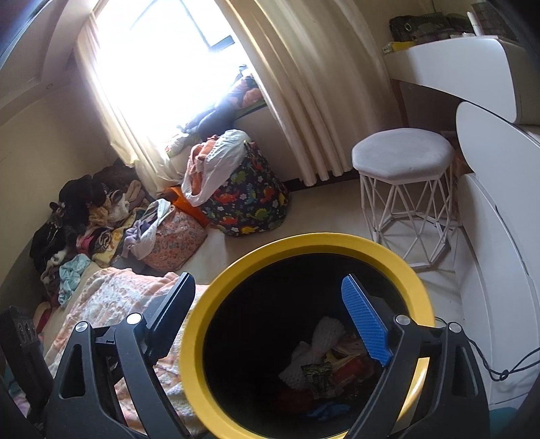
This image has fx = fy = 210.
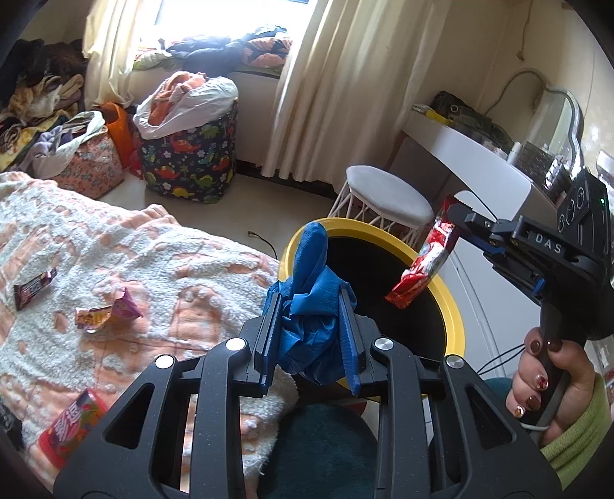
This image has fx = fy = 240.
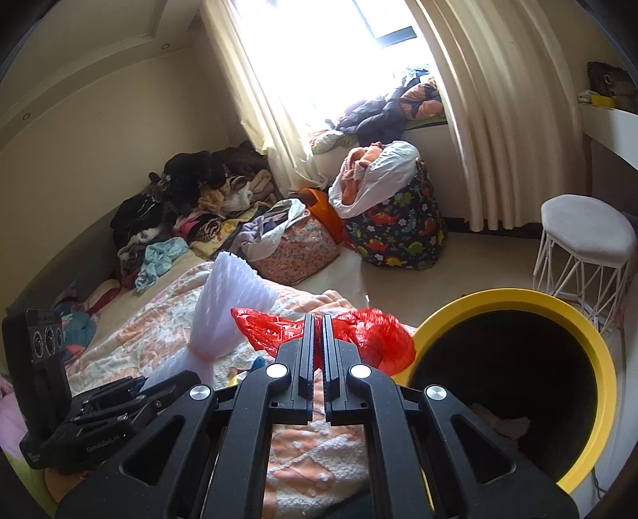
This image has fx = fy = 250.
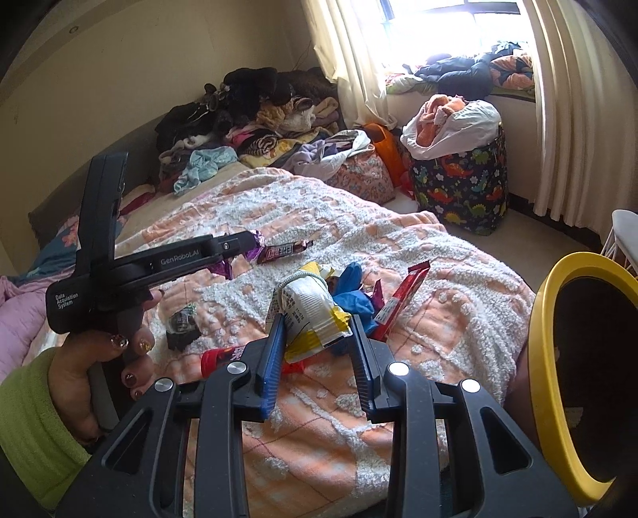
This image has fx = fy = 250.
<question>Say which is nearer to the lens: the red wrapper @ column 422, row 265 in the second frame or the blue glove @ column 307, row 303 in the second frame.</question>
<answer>the blue glove</answer>
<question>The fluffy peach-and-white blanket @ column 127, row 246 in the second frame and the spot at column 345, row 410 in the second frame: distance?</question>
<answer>32.4 cm</answer>
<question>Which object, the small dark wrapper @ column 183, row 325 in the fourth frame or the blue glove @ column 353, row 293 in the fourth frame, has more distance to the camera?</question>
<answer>the small dark wrapper</answer>
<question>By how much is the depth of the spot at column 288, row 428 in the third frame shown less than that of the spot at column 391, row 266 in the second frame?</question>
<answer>14.5 cm</answer>
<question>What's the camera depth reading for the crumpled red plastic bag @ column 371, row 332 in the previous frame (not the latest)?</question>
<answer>13.1 cm</answer>
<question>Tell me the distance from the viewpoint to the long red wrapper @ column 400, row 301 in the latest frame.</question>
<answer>20.4 cm</answer>
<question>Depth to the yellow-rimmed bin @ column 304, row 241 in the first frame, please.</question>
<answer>27.7 cm</answer>
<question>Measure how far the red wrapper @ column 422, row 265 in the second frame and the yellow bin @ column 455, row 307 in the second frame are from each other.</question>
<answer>19.2 cm</answer>
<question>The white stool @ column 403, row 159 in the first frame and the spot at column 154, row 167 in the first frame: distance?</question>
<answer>171.5 cm</answer>
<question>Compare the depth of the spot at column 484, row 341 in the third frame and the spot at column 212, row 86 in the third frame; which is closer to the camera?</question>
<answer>the spot at column 484, row 341 in the third frame</answer>
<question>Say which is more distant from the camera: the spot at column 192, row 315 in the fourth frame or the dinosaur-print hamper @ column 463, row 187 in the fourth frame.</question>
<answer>the dinosaur-print hamper @ column 463, row 187 in the fourth frame</answer>
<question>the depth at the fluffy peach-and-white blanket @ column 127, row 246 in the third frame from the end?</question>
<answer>23.2 cm</answer>
